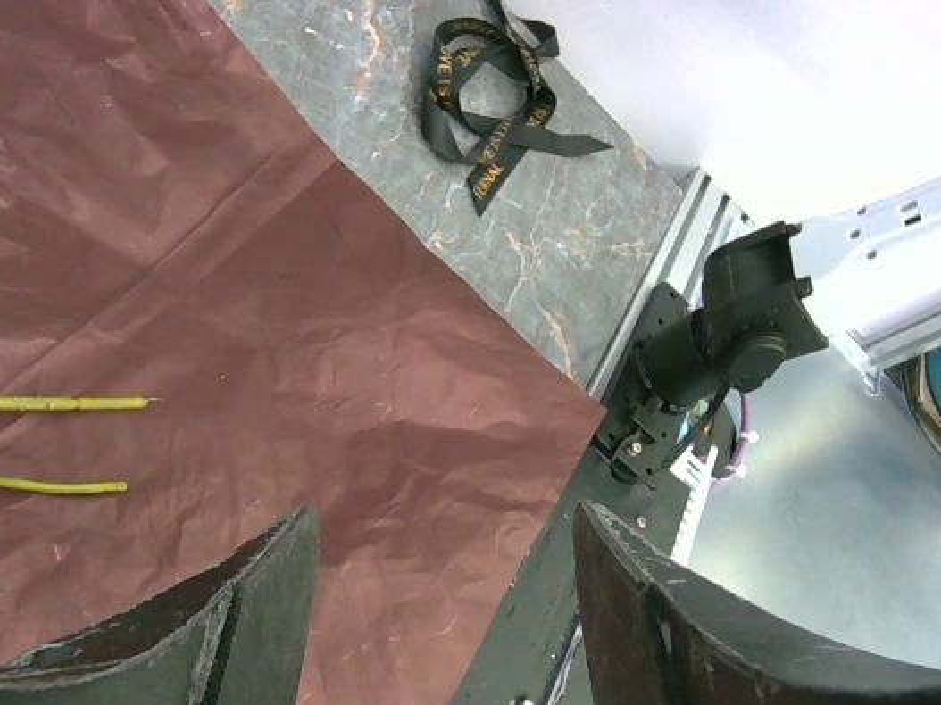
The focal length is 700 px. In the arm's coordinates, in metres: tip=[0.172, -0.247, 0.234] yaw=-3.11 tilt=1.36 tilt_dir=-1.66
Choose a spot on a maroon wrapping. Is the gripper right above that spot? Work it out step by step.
Maroon wrapping: at (111, 215)
Spot straight below the gripper: (216, 653)
Gap right in the image ≈ -0.088 m
Gap up in the image ≈ 0.219 m
Image right, in the arm's axes = (cos(yaw), sin(yaw)) = (cos(-3.11), sin(-3.11)) = (-1.000, -0.032)
Image up, in the arm's axes = (-sin(yaw), cos(yaw)) = (0.032, -1.000)
Move = gap right · image right + gap up · image up = -0.088 · (-1.000, -0.032) + 0.219 · (0.032, -1.000) = (0.095, -0.216) m
Target = tip + move = (0.172, -0.247) + (0.095, -0.216) = (0.267, -0.463) m
Distance to move = √(0.095² + (-0.216)²) = 0.236 m
Lined up (within 0.02 m)? 0.236 ≥ 0.02, so no
